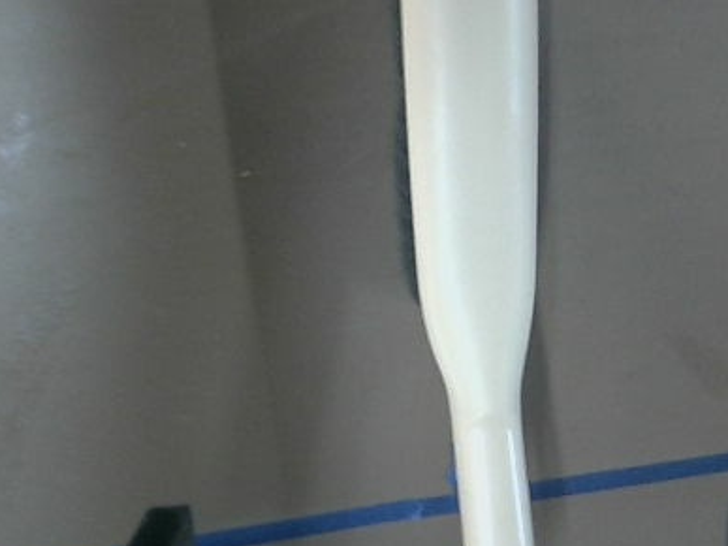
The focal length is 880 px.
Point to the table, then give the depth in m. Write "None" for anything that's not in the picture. (326, 172), 0.310 m
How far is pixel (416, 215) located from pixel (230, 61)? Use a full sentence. Measured in 3D, the distance from pixel (416, 215) to pixel (230, 61) is 0.080 m.
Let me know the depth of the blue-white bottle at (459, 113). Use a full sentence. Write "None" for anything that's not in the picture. None
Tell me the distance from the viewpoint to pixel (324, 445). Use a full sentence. The camera sees pixel (324, 445) at a depth of 0.364 m.
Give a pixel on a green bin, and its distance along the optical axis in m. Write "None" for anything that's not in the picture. None
